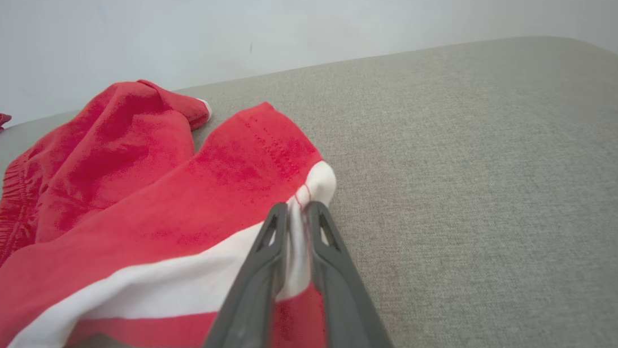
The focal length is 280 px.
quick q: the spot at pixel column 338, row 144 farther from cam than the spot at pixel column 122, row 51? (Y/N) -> N
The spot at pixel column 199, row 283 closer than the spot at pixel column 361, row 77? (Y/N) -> Y
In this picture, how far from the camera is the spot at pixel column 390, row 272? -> Estimated at 140 mm.
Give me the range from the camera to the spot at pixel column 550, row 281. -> 123 mm from the camera.
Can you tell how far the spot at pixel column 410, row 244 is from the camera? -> It's about 149 mm away.
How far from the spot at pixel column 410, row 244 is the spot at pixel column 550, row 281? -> 65 mm or so.
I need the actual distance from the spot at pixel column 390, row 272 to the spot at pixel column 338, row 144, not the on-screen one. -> Approximately 112 mm.
